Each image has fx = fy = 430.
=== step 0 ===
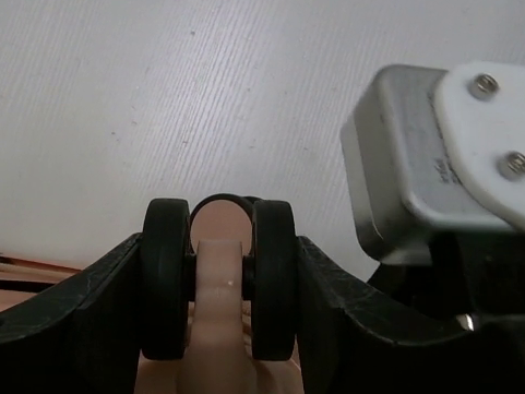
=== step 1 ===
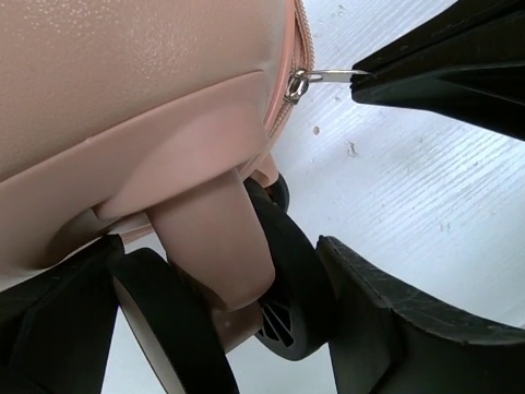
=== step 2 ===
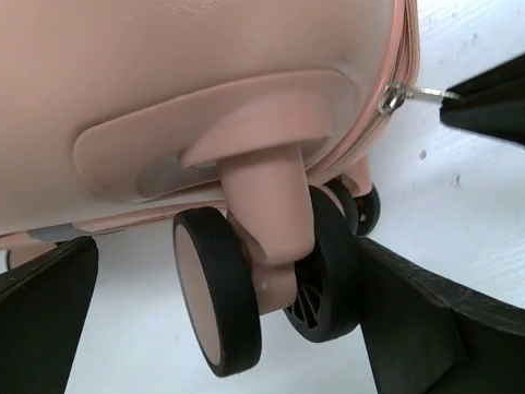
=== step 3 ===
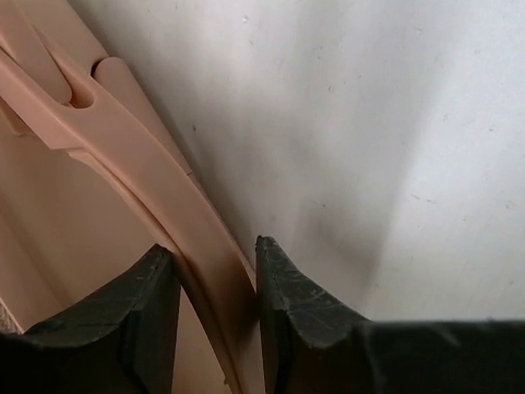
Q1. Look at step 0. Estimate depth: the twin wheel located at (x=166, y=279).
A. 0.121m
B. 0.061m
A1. A.

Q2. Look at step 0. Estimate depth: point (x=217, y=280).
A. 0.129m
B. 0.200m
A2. A.

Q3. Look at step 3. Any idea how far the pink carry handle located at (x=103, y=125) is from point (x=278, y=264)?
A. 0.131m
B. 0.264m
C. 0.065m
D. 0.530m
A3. C.

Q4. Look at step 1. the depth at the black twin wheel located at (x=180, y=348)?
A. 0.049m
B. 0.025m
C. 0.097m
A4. C.

